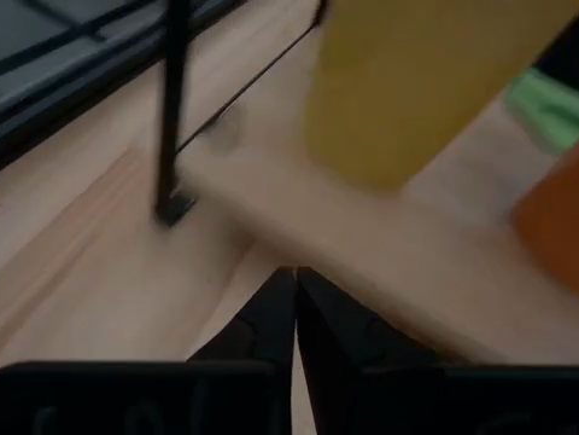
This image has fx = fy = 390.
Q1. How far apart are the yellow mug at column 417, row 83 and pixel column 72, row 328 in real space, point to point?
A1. Going straight from the yellow mug at column 417, row 83 to pixel column 72, row 328 covers 17.1 cm.

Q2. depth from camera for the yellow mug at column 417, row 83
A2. Measured from the camera, the yellow mug at column 417, row 83 is 15.4 cm away.

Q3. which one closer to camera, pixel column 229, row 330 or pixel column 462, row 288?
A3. Of pixel column 229, row 330 and pixel column 462, row 288, the one in front from the camera's view is pixel column 229, row 330.

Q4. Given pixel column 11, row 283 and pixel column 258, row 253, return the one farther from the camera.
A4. As for pixel column 11, row 283 and pixel column 258, row 253, the farther away is pixel column 258, row 253.

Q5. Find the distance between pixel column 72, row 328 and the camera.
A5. Along the camera's viewing axis, pixel column 72, row 328 is 15.8 cm out.

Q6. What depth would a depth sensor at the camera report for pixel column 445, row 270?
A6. The distance between the lens and pixel column 445, row 270 is 19.5 cm.

